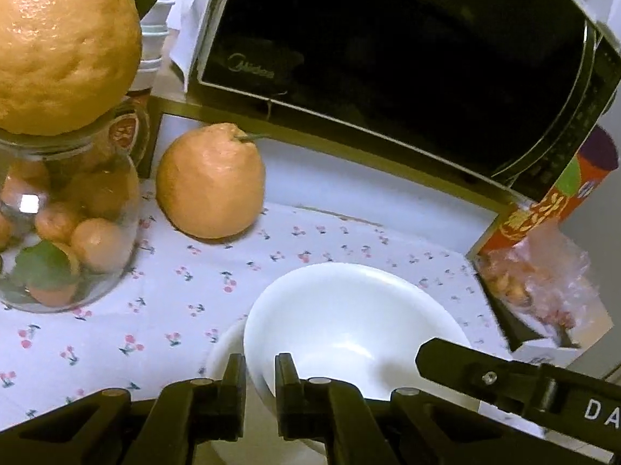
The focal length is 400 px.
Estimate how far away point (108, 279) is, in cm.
26.8
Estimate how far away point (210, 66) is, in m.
0.285
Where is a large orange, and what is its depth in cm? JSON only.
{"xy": [212, 180], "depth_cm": 30.0}
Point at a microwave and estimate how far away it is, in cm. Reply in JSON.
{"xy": [398, 40], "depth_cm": 27.6}
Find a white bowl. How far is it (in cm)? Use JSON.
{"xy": [350, 320], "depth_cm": 21.7}
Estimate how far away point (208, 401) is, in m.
0.101
